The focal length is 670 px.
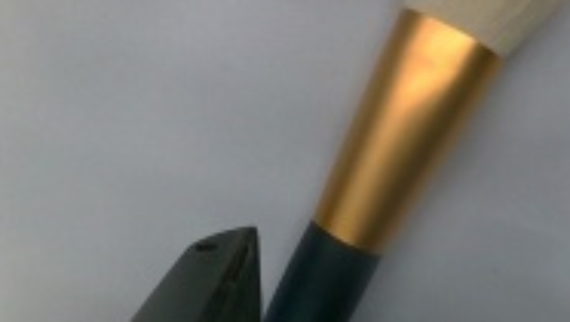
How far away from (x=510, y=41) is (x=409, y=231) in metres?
0.045

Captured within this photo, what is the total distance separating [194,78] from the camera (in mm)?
154

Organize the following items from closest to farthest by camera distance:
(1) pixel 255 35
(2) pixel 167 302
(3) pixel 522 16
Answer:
(2) pixel 167 302 → (3) pixel 522 16 → (1) pixel 255 35

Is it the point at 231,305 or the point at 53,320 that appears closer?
the point at 231,305

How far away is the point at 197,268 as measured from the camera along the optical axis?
0.289 ft

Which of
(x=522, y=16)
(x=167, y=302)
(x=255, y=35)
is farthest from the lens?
(x=255, y=35)

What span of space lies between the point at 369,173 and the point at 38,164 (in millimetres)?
79

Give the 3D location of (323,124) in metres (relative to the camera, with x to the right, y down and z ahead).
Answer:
(0.009, -0.008, 0.148)

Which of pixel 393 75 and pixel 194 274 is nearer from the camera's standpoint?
pixel 194 274

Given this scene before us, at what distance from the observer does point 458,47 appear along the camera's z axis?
12.7cm

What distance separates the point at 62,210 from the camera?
0.162m

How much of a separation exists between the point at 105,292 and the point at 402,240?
7.1cm

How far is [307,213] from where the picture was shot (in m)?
0.150

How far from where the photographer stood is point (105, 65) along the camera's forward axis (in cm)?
15.8

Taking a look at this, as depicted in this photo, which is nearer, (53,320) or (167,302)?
(167,302)

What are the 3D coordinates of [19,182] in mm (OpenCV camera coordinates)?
(-61, 6, 164)

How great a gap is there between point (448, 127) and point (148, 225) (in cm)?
7.2

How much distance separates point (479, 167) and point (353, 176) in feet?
0.095

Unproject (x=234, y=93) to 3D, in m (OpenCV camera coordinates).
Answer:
(-0.011, -0.014, 0.152)

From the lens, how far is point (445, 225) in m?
0.143

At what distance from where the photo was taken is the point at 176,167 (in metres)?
0.156

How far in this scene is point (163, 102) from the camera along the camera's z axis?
0.155 metres
